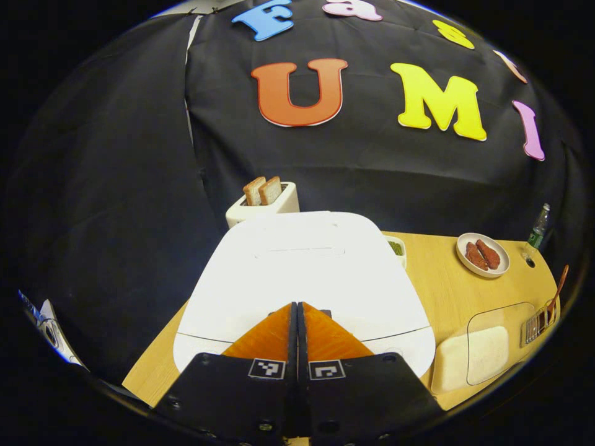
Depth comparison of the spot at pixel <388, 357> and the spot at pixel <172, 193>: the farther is the spot at pixel <172, 193>.
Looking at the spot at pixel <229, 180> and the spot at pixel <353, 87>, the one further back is the spot at pixel <229, 180>.
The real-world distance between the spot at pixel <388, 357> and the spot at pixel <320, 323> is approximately 5.8 centimetres.
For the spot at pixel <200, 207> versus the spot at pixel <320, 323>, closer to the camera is the spot at pixel <320, 323>.
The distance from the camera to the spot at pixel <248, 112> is 59.4 centimetres.
